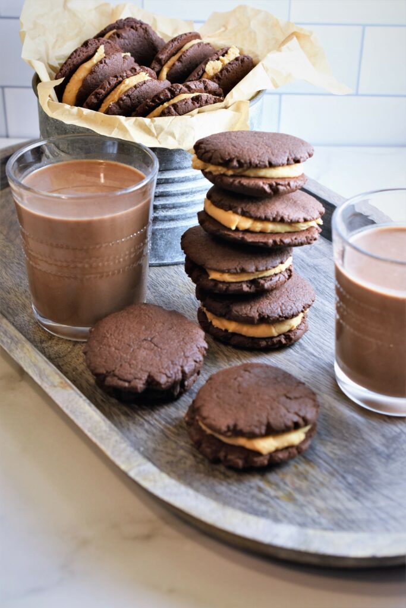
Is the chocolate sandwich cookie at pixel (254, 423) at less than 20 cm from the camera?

No.

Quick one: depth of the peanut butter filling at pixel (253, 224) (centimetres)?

That's 51.4 cm.

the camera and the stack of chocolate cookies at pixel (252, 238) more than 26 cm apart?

Yes.

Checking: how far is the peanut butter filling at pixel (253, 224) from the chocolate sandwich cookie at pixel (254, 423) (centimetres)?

approx 10.2 cm

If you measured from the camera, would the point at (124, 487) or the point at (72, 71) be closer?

the point at (124, 487)

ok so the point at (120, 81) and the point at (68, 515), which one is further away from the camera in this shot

It would be the point at (120, 81).

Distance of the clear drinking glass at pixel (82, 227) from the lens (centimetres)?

The depth is 51.9 cm.

